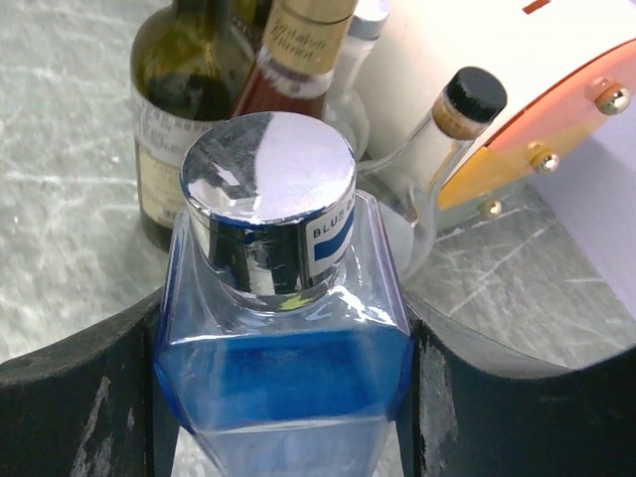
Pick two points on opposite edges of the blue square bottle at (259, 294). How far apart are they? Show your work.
True size ≈ 5.7 cm
Endpoints: (163, 294), (400, 294)
Apparent size = 400 - 163 = 237 px
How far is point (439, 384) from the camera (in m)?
0.093
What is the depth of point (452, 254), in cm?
48.3
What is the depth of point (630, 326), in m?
0.507
